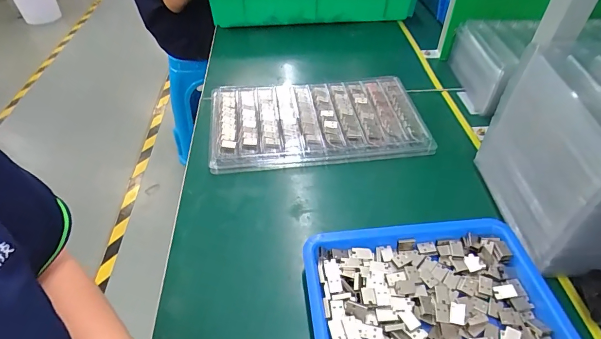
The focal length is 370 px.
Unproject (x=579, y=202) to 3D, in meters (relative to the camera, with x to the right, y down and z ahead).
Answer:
(0.237, 0.028, 0.313)

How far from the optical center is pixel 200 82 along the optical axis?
1315 mm

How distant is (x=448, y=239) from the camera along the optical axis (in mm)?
381

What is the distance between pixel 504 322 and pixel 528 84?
24.2cm

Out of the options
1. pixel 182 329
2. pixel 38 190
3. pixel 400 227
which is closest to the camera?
pixel 38 190

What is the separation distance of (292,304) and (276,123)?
250 millimetres

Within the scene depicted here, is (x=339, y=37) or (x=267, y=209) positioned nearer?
(x=267, y=209)

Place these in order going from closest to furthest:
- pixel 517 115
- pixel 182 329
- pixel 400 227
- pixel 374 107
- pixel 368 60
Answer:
pixel 182 329 < pixel 400 227 < pixel 517 115 < pixel 374 107 < pixel 368 60

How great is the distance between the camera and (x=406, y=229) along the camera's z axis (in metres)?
0.380

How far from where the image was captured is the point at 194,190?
17.83 inches

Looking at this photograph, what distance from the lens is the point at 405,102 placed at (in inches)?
21.46

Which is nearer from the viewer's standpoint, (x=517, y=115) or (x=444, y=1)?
(x=517, y=115)

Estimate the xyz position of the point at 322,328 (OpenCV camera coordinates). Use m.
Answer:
(0.019, 0.136, 0.318)

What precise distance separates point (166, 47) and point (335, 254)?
3.717 ft

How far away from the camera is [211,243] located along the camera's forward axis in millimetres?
404

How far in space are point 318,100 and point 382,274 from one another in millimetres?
292

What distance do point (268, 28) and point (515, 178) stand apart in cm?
60.2

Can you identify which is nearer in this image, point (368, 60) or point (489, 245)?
point (489, 245)

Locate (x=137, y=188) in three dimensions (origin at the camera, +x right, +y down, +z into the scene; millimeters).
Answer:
(-634, 73, 1434)

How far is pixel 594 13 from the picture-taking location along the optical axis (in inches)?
25.11

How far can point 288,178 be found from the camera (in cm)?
47.0

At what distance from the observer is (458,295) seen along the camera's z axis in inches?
13.57

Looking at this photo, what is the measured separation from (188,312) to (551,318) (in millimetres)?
328
